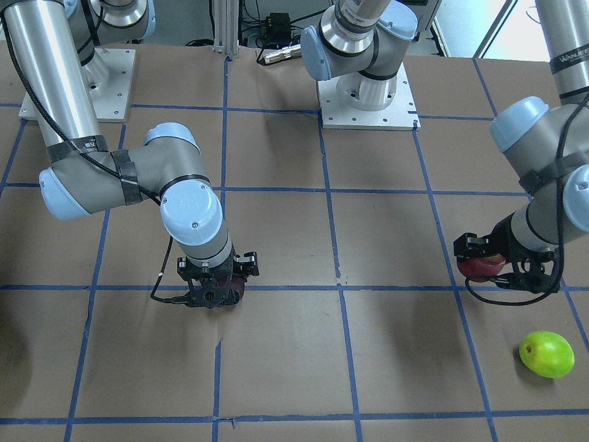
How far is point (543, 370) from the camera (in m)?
0.75
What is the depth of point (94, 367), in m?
0.77
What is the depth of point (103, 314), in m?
0.81
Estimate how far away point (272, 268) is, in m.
0.88
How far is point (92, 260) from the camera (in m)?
0.87
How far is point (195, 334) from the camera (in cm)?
80.4
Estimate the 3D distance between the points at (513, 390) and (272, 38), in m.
1.95
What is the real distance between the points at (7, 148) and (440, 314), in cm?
101.9
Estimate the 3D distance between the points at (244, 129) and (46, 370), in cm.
67.4
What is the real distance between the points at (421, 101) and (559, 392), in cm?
73.9
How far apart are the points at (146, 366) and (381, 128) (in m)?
0.78
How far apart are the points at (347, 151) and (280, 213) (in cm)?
24.7
